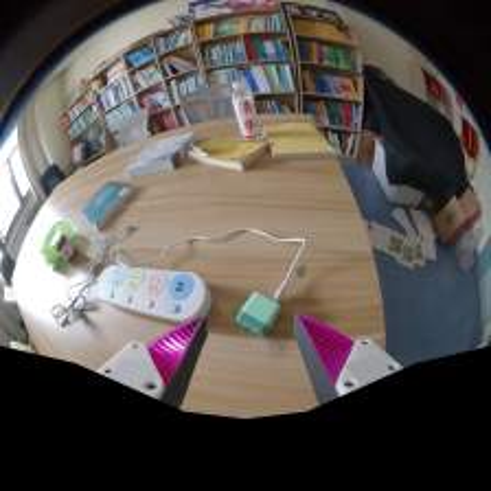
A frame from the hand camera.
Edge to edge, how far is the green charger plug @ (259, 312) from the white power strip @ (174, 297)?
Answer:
1.7 inches
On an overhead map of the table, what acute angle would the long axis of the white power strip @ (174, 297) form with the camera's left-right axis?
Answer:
7 deg
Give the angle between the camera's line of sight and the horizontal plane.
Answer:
53 deg
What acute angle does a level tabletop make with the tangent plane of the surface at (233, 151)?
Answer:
3 deg
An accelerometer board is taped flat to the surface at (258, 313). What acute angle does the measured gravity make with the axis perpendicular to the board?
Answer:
2 deg
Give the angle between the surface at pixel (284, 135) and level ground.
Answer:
1 deg
